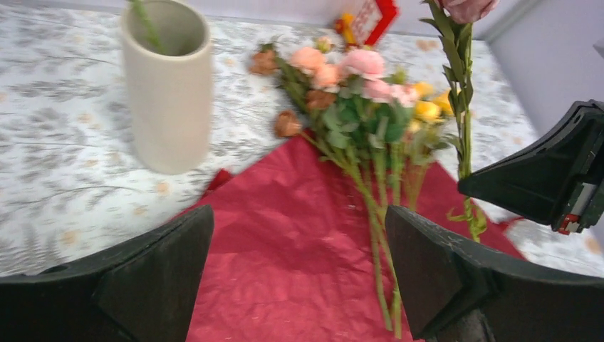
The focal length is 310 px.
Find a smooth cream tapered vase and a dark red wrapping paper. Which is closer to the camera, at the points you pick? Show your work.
Smooth cream tapered vase: pixel (169, 78), depth ≈ 25.9 cm
Dark red wrapping paper: pixel (288, 286), depth ≈ 41.0 cm
Depths: 25.9 < 41.0
Closer to the camera: smooth cream tapered vase
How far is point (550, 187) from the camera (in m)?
0.262
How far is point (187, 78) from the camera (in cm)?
26.8
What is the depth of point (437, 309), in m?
0.094
